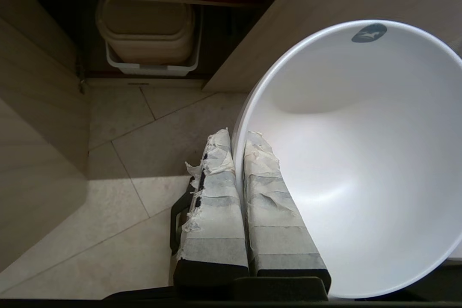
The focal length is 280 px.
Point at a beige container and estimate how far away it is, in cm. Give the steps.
Location: (145, 28)
Opposite edges: (98, 29), (193, 35)
Apparent span = sqrt((193 - 98)^2 + (35 - 29)^2) = 95 px
True span ≈ 23.0 cm
Distance = focal length * true span / apparent span = 280 * 23.0 / 95 = 67.8 cm
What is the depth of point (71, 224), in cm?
103.4
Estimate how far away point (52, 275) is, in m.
1.034
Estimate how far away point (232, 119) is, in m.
1.109
